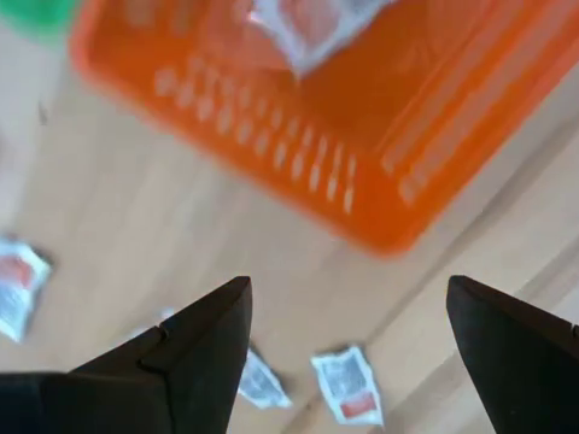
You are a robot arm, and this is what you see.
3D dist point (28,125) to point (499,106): 18.5 centimeters
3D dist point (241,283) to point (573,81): 14.9 centimeters
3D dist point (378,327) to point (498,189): 9.2 centimeters
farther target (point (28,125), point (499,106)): point (28,125)
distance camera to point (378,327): 20.4 centimeters
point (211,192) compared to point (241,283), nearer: point (241,283)
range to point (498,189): 16.7 centimeters
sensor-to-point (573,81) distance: 14.6 centimeters
